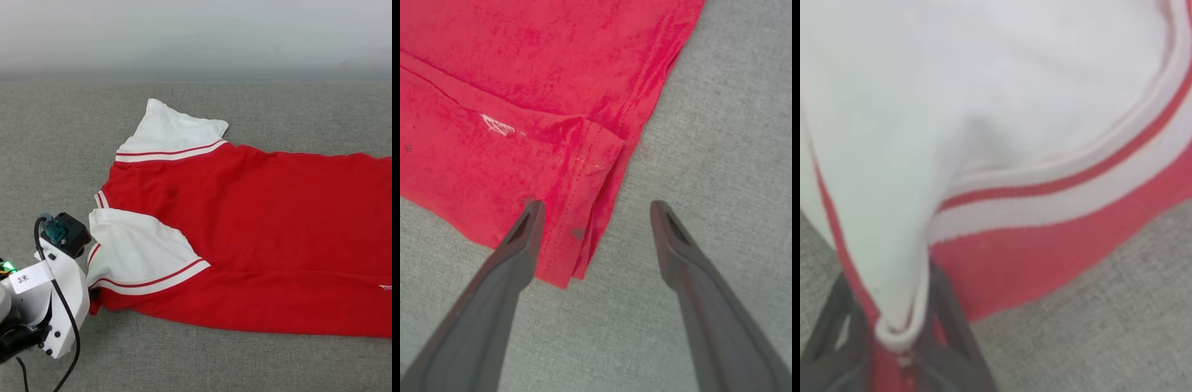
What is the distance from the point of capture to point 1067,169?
0.427 feet

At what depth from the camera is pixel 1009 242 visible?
0.422 feet

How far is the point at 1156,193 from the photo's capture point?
0.467 ft

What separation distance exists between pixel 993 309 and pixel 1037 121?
4.7cm

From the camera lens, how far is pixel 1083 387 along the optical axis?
14.3cm

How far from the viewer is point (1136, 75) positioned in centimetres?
13.5

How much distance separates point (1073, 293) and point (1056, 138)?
42 mm

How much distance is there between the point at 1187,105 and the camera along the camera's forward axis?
0.140 meters

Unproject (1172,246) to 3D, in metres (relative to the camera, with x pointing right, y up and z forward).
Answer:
(0.047, -0.014, 0.149)

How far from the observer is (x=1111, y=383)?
0.146 metres

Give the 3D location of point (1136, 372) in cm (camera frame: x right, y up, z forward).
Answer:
(3.8, -4.8, 14.8)

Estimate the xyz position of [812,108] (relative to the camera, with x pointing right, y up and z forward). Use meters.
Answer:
(-0.040, 0.019, 0.113)

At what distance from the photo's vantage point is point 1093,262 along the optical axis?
0.142m

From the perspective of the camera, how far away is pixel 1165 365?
150 millimetres
